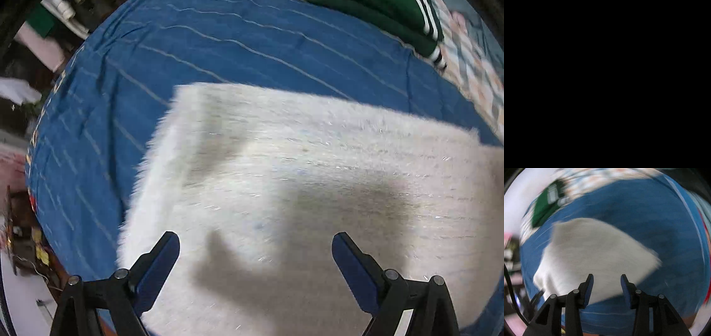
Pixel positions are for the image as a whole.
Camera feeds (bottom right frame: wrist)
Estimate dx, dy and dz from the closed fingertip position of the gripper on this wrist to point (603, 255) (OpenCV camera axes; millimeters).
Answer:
(-9, -36, 30)

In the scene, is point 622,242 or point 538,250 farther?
point 538,250

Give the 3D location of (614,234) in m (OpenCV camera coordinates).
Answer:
(0.016, -0.043, 0.158)

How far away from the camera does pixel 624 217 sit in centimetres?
15.1

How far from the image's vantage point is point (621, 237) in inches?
6.06

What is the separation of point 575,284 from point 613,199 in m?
0.22

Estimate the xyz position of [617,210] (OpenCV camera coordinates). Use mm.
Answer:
(22, -100, 155)

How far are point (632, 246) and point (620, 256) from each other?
31 mm

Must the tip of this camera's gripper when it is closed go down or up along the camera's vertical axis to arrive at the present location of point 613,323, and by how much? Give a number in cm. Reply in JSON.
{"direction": "down", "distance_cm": 14.4}

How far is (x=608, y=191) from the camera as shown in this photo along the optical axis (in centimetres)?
16.2

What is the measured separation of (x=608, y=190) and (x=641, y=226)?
136 mm

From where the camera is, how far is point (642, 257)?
0.14m

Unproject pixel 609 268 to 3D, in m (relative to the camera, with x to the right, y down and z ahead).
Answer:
(0.006, 0.026, 0.155)

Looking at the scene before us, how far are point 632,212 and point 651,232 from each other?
59 mm

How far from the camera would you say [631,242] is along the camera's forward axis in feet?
0.49

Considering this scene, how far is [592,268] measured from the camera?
6.38 inches

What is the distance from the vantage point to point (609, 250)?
0.522 ft

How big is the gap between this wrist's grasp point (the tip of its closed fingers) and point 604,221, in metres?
0.12

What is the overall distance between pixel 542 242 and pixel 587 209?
0.774 feet

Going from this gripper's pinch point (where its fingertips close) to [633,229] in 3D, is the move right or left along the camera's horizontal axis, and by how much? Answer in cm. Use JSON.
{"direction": "right", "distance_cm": 5.0}

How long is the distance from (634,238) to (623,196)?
10.9 centimetres

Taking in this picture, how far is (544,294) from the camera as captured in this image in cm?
23.7

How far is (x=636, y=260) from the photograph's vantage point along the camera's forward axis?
14.5 cm

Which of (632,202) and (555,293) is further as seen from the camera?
(555,293)

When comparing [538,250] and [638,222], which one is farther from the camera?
[538,250]
